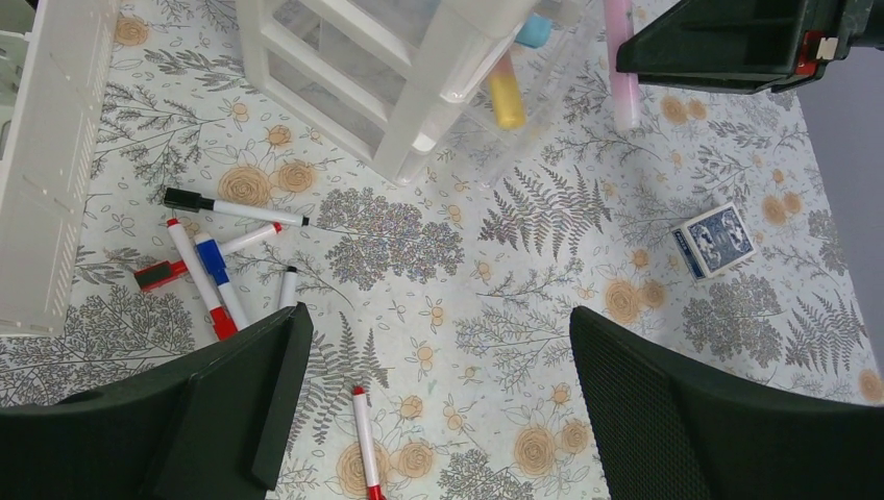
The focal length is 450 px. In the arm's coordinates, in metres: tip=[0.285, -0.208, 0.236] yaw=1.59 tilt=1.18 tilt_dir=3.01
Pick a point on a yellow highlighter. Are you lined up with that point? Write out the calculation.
Yellow highlighter: pixel (508, 106)
Going straight down, the gripper lands at: (344, 352)
Offset right in the picture ~ 0.101 m
Offset up in the picture ~ 0.182 m
Picture right, in the arm's axes = (cos(yaw), sin(yaw)) = (cos(1.59), sin(1.59)) = (-0.019, 1.000)
Picture up, in the arm's axes = (-sin(yaw), cos(yaw)) = (-1.000, -0.019)
Move = offset right * picture right + offset up * picture up = 0.101 * (-0.019, 1.000) + 0.182 * (-1.000, -0.019) = (-0.184, 0.098) m
Goal = tip + move = (0.285, -0.208) + (-0.184, 0.098) = (0.101, -0.110) m
Length of the move = sqrt((-0.184)**2 + 0.098**2) = 0.208 m
Lined up (within 0.02 m)? 0.208 >= 0.02, so no
